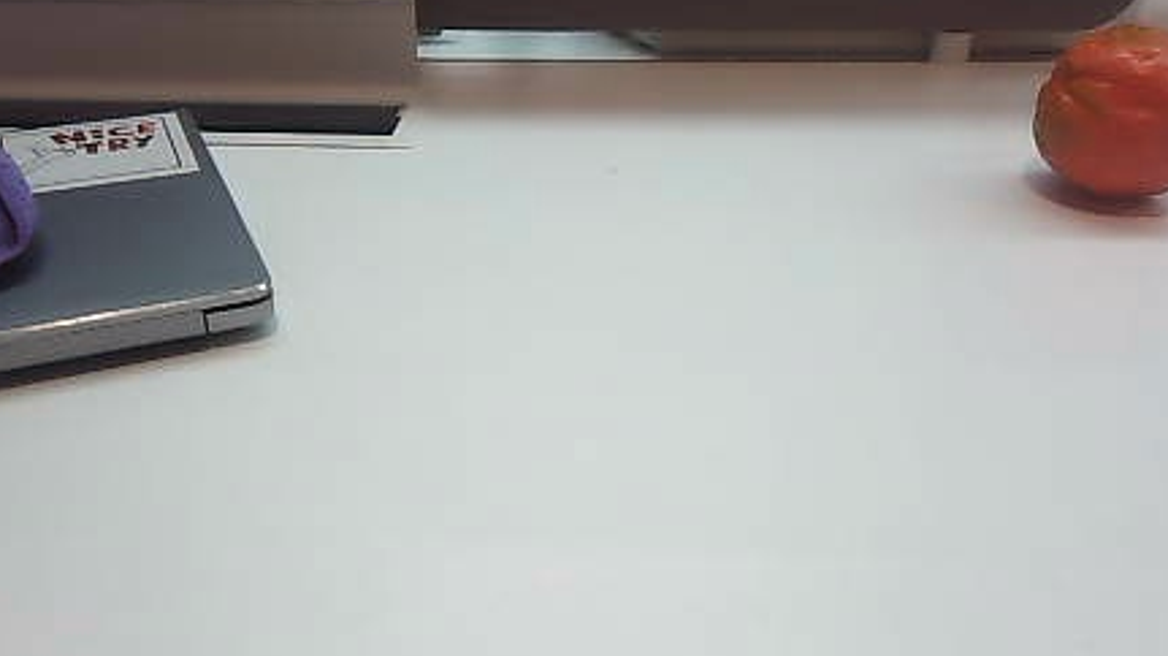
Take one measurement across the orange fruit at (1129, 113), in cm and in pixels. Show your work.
Real span ≈ 7.3 cm
Opposite edges: (1113, 197), (1147, 27)
Apparent span = √((1147 − 1113)² + (197 − 27)²) = 173 px
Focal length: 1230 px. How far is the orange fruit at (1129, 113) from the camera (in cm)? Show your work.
Distance = focal length × real span / apparent span = 1230 × 7.3 / 173 = 51.9 cm
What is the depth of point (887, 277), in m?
0.505
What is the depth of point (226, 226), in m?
0.506
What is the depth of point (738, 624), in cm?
32.7
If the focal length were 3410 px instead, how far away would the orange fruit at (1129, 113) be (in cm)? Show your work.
Distance = focal length × real span / apparent span = 3410 × 7.3 / 173 = 143.9 cm
